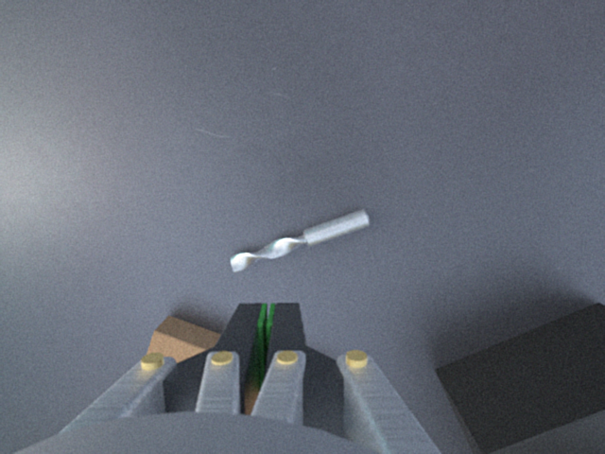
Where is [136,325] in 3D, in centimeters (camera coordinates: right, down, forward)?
(-11.5, 6.8, 25.3)

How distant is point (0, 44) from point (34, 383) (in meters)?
0.23

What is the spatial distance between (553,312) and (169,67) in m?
0.29

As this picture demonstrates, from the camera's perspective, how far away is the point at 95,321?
25.3cm

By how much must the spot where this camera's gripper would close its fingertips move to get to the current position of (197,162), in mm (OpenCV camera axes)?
(-56, -75, 113)

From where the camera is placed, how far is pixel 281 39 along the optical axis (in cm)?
21.7

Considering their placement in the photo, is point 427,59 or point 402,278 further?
point 402,278

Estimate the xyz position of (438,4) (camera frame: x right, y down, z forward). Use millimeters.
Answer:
(78, -128, 211)

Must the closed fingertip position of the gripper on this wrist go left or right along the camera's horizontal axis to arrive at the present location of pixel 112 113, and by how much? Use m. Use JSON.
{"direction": "left", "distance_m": 0.108}

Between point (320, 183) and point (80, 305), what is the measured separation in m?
0.18

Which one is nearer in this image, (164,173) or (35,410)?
(164,173)

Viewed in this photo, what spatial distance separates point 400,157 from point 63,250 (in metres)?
0.23

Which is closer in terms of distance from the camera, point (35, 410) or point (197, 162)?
point (197, 162)

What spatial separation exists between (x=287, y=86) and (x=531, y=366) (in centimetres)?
22.0

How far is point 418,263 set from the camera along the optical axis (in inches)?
9.40

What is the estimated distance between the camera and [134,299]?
0.819 ft

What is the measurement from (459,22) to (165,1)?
0.17 meters

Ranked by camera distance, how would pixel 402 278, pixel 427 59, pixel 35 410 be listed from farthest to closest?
1. pixel 35 410
2. pixel 402 278
3. pixel 427 59

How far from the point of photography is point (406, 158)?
0.23 meters

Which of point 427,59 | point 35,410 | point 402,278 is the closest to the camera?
point 427,59

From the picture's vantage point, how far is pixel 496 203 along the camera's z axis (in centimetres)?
23.0

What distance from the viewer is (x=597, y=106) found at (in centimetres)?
21.8

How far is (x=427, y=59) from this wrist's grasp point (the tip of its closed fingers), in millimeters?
186

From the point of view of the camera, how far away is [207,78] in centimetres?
22.2

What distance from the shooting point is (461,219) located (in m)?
0.23

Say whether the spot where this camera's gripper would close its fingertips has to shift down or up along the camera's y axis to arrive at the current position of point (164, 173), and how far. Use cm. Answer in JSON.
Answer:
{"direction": "up", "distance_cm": 6.8}

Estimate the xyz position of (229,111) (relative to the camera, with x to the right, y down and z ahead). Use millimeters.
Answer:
(-45, -71, 225)
